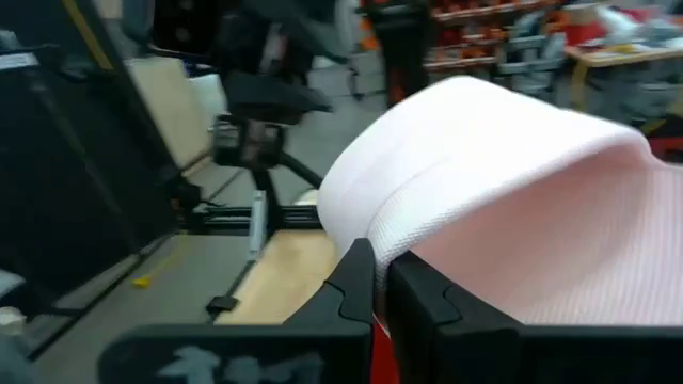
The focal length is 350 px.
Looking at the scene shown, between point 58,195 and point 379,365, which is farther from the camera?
point 58,195

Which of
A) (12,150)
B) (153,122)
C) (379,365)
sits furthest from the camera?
(153,122)

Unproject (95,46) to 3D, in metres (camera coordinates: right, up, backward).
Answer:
(-1.432, 0.854, -1.976)

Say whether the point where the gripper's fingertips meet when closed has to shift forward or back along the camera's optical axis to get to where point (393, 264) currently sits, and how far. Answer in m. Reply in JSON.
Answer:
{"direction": "back", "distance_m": 0.023}

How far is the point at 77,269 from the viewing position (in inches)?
84.89

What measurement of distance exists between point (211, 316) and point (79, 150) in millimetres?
2041

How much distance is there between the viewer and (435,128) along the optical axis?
0.393 feet

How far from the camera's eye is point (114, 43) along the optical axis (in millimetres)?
2056

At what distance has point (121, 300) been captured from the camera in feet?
6.633

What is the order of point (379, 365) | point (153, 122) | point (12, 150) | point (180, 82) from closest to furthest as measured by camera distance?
1. point (379, 365)
2. point (12, 150)
3. point (153, 122)
4. point (180, 82)

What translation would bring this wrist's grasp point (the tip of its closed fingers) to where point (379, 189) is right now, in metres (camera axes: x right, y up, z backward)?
(0.002, 0.020, -0.006)

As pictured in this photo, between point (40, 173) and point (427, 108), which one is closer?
point (427, 108)

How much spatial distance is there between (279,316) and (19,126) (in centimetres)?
211.0

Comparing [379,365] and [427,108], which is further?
[379,365]

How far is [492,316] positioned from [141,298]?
92.83 inches

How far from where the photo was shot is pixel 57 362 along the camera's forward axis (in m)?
1.703

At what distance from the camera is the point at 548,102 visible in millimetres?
2003

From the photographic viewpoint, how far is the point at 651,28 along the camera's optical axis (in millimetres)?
1917

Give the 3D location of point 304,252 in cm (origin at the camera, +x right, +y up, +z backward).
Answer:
(-7.8, -12.3, -72.0)

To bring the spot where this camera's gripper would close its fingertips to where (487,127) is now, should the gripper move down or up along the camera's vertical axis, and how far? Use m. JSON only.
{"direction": "up", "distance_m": 0.039}

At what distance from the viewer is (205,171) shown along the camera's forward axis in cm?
346.2

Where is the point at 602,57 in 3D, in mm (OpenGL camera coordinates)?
(1419, 743, -1855)

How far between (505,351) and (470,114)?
96mm

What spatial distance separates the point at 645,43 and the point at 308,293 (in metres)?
2.394

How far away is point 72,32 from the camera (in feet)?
6.160

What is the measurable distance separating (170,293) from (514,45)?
2405mm

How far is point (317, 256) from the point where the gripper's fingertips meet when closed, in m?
0.602
